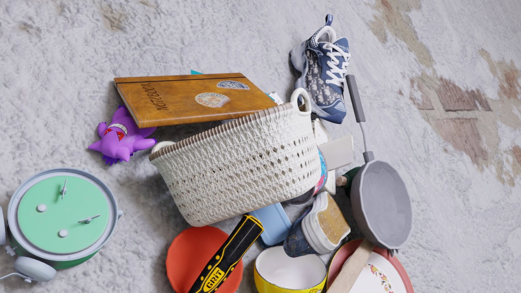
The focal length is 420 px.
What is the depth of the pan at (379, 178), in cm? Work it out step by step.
Edge pixels: (346, 75), (402, 245)
Real size parallel to the image plane ≈ 35.4 cm
Apparent size = sqrt((402 - 346)^2 + (245 - 75)^2) = 179 px
Distance = focal length * real size / apparent size = 420 * 35.4 / 179 = 83.1 cm
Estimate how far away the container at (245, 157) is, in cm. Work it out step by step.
Edge pixels: (150, 162), (309, 98)
Real size parallel to the image plane ≈ 26.0 cm
Apparent size = sqrt((309 - 150)^2 + (162 - 98)^2) = 171 px
Distance = focal length * real size / apparent size = 420 * 26.0 / 171 = 63.9 cm
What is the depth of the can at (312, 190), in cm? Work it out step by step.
Edge pixels: (319, 149), (282, 202)
Real size parallel to the image plane ≈ 11.7 cm
Apparent size = sqrt((319 - 282)^2 + (202 - 149)^2) = 65 px
Distance = focal length * real size / apparent size = 420 * 11.7 / 65 = 75.6 cm
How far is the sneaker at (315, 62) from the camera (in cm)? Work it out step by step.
Edge pixels: (329, 13), (321, 118)
Real size parallel to the image plane ≈ 22.5 cm
Apparent size = sqrt((329 - 321)^2 + (118 - 13)^2) = 105 px
Distance = focal length * real size / apparent size = 420 * 22.5 / 105 = 90.0 cm
